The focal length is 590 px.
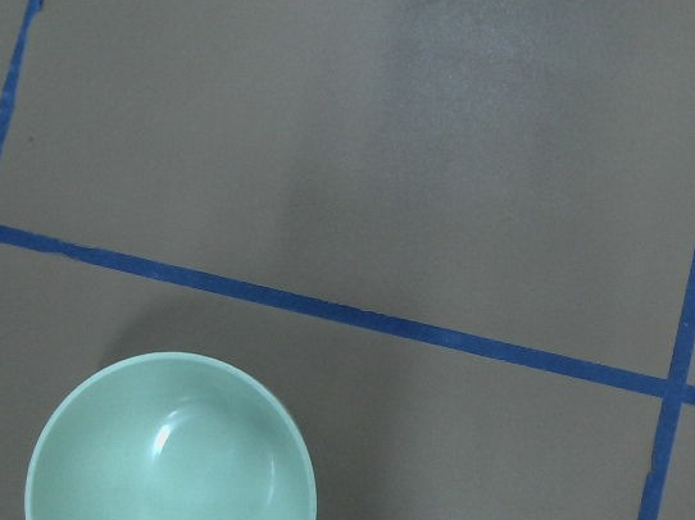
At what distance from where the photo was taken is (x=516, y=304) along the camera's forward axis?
1.033 feet

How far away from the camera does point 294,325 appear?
324 millimetres

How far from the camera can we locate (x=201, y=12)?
1.127 ft

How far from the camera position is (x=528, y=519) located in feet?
1.00

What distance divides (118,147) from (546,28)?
0.25 meters

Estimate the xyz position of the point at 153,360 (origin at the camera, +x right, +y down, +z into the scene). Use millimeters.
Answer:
(-89, 46, 276)

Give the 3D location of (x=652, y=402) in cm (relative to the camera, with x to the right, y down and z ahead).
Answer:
(16.1, 7.5, 30.5)

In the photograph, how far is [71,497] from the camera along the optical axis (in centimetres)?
29.0

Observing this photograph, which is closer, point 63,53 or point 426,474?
point 426,474

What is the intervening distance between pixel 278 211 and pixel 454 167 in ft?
0.33

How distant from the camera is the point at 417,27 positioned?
0.33m

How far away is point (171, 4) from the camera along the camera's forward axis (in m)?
0.35

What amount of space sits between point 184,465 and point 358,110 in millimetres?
213

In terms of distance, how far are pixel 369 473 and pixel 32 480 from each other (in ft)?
0.53

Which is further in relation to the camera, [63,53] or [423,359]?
[63,53]

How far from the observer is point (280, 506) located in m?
0.30

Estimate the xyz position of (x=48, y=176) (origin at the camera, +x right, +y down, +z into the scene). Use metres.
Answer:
(-0.169, -0.047, 0.343)

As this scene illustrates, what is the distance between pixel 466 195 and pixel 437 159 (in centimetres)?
2.5

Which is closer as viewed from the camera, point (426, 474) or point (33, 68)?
point (426, 474)

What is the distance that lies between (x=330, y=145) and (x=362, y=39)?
0.206 ft

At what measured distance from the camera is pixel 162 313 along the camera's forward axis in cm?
33.1
